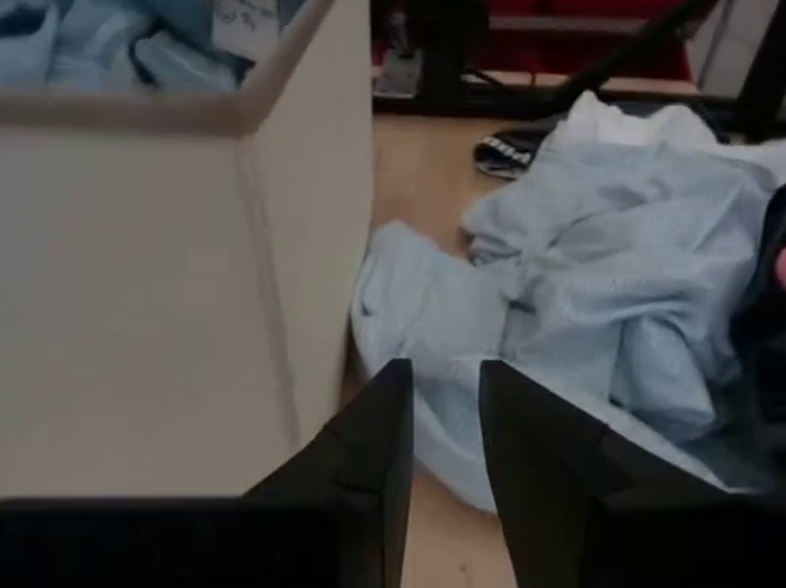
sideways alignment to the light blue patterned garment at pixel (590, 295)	Right 8 cm.
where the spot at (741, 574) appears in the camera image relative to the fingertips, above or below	Below.
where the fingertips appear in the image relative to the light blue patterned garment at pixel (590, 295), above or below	Below.
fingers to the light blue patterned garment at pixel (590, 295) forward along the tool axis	15 cm.
